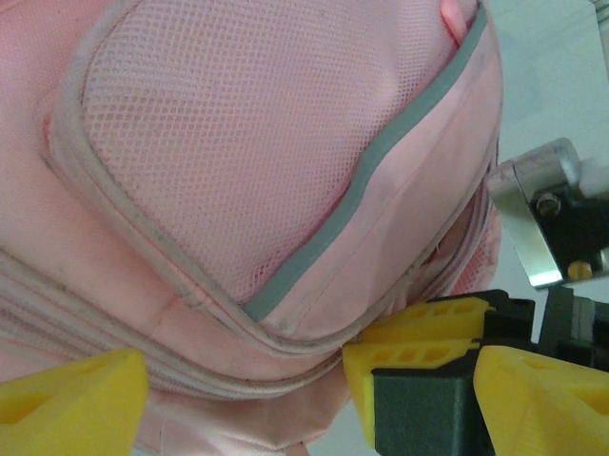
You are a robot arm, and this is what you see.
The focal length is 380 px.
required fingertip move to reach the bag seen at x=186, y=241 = left by 1.5 inches, up by 0.8 inches and forward by 1.2 inches
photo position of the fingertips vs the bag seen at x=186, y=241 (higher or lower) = lower
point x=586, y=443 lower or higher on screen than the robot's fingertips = lower
